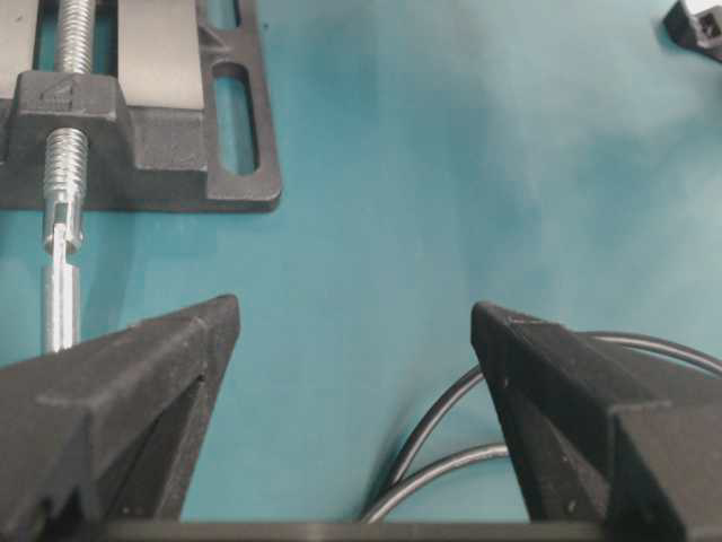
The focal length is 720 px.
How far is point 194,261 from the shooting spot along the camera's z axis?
28.8 cm

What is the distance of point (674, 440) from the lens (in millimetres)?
89

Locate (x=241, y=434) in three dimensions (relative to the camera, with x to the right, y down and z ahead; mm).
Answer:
(-37, 59, 254)

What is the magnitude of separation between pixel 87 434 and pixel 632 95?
0.41 meters

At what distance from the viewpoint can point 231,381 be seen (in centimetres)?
26.4

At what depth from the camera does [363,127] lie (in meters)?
0.36

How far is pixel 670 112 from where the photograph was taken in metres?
0.43

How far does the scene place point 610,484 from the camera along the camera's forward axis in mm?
100

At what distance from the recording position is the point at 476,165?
0.36m

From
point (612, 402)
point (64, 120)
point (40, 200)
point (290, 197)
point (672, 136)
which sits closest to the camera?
point (612, 402)

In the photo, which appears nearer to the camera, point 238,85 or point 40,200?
point 40,200

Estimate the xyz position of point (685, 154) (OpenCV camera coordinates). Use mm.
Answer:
(195, -65, 413)

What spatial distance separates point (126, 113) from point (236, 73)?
9.1 centimetres

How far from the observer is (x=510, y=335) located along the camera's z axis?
0.14 metres

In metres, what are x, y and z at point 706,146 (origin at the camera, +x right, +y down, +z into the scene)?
(0.213, -0.071, 0.423)

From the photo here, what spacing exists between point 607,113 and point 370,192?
171 millimetres

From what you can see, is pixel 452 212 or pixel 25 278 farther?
pixel 452 212

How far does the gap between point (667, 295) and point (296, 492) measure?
208 millimetres

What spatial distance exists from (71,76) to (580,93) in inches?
11.35

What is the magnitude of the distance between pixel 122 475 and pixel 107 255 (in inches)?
6.59

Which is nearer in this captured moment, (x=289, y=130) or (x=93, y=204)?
(x=93, y=204)

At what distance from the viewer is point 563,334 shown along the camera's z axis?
0.425 feet

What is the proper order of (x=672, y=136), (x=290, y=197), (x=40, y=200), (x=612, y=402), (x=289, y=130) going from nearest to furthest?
1. (x=612, y=402)
2. (x=40, y=200)
3. (x=290, y=197)
4. (x=289, y=130)
5. (x=672, y=136)
